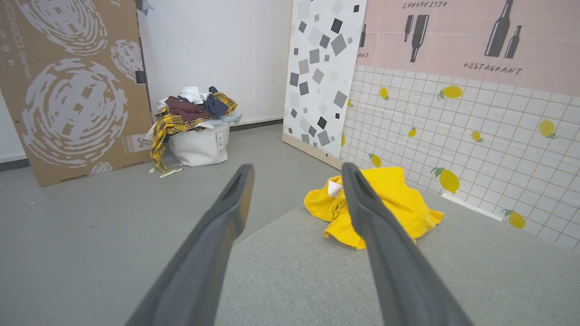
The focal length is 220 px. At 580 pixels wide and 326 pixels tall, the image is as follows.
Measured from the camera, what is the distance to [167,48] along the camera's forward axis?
1.365 m

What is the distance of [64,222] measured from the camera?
0.876 metres

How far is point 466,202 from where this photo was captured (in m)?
0.911

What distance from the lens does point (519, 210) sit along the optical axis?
787 millimetres

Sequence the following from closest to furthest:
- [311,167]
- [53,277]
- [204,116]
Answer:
[53,277] → [204,116] → [311,167]

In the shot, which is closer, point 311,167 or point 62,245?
point 62,245

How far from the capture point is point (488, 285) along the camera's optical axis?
0.300 meters

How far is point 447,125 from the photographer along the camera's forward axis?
90.9 centimetres

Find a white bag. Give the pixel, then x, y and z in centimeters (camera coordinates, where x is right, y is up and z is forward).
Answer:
(199,147), at (-52.9, 4.0, 129.9)

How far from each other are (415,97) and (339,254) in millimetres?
891

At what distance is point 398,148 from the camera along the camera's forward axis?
108.6cm

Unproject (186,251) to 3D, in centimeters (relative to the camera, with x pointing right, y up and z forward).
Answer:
(-3.1, -2.9, 6.5)

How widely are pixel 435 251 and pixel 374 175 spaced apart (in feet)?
0.510

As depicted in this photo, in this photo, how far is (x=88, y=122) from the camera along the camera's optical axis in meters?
1.084

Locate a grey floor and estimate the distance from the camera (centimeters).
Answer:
(90, 227), 86.8 centimeters

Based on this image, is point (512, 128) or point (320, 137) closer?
point (512, 128)

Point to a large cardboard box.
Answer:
[68, 85]

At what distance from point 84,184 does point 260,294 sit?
1338 mm

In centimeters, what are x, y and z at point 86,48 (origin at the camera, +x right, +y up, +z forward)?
(-90.9, 47.5, 94.8)

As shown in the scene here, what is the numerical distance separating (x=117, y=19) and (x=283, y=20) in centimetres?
119.1
